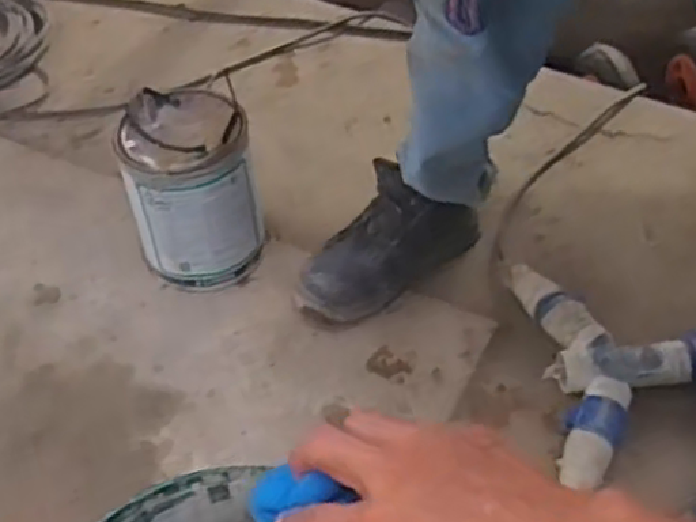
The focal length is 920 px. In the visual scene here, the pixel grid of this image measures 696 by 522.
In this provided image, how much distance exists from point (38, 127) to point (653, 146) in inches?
37.20

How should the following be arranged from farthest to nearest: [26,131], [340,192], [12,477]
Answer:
[26,131] > [340,192] > [12,477]

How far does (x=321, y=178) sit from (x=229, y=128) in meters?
0.268

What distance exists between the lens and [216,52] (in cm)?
155.0

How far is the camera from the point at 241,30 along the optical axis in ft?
5.235

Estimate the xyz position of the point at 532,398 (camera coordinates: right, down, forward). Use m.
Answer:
(0.211, 0.158, 1.067)

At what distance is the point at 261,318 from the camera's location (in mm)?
1163

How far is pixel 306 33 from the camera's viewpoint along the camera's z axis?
1.593 metres

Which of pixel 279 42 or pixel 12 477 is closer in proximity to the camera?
pixel 12 477

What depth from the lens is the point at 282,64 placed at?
5.044 feet

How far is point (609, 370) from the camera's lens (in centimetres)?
104.4

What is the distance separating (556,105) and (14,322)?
86.9 cm

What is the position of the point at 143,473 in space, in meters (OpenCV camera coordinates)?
(-0.228, 0.237, 1.022)

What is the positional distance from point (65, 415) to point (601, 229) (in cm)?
71.2

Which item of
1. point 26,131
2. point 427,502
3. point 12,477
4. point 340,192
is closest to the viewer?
point 427,502

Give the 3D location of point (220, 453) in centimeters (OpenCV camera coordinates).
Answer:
(-14.3, 21.7, 103.5)

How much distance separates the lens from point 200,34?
158.5cm

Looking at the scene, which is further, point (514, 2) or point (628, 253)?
point (628, 253)

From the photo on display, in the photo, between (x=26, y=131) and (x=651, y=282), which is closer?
(x=651, y=282)

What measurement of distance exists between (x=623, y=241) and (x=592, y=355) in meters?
0.213

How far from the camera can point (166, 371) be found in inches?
43.74

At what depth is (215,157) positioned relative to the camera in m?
1.077

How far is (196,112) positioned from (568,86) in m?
0.691
